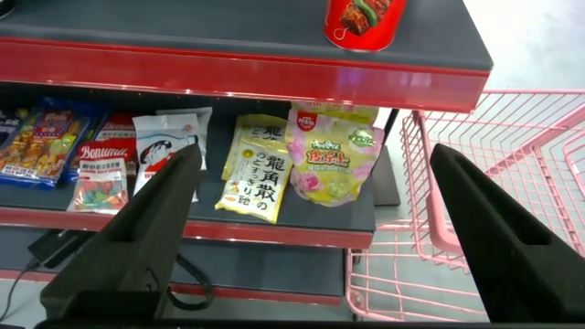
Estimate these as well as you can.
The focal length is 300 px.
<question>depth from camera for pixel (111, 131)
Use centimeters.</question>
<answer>71.1 cm</answer>
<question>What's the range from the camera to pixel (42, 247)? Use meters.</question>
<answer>0.928 m</answer>
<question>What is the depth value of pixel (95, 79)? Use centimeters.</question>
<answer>35.5 cm</answer>
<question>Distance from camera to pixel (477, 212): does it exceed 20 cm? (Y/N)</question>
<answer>N</answer>
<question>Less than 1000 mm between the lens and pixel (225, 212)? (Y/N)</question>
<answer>Y</answer>
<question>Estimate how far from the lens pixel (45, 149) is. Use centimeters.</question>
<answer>66.0 cm</answer>
